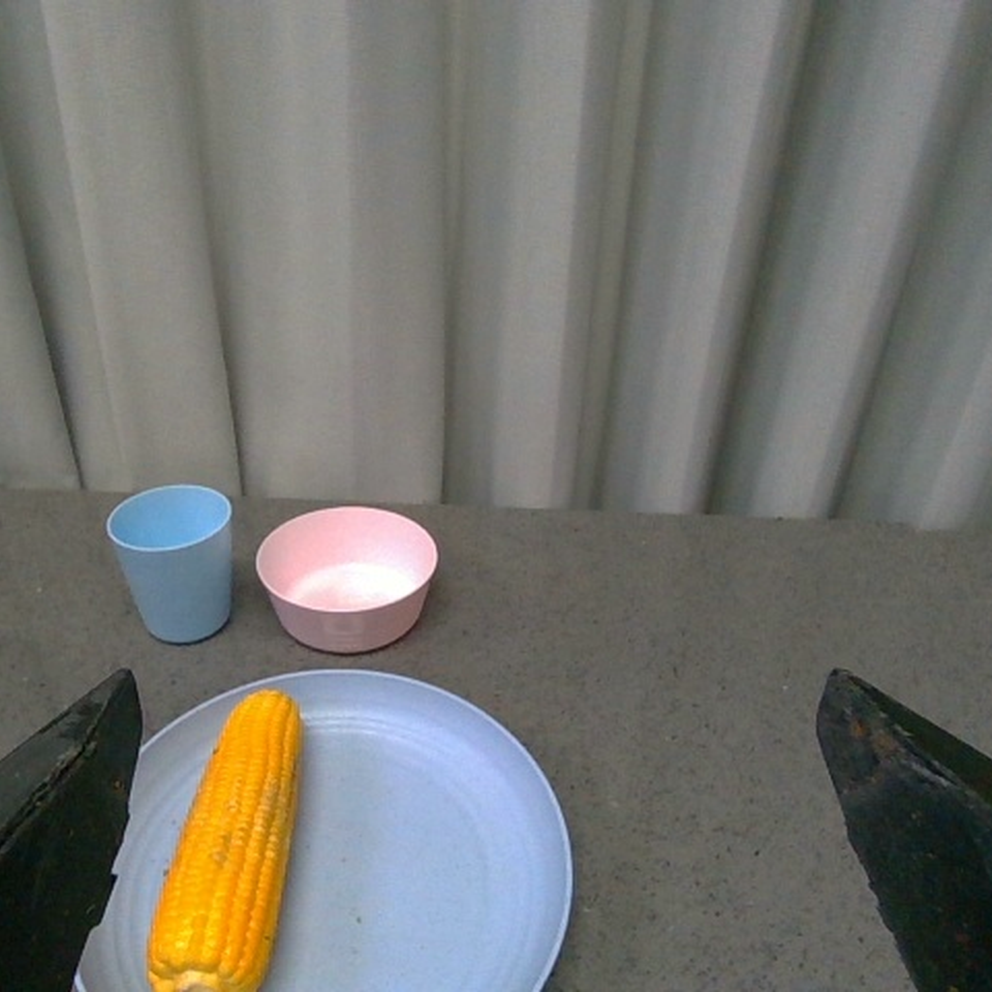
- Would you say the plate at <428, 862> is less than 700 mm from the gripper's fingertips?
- yep
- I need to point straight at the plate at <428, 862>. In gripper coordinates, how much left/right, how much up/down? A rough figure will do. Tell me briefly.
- Go 7 mm right and 276 mm down.
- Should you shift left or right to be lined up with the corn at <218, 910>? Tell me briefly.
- It's left for the corn.
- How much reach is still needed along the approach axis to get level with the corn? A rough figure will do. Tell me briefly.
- 124 mm along the approach axis.
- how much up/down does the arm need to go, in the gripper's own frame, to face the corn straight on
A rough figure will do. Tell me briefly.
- Shift 231 mm down to line up.
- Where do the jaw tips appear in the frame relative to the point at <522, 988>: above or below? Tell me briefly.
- In the frame, the jaw tips are above the point at <522, 988>.
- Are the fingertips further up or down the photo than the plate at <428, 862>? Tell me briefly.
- In the photo, the fingertips appear further up.
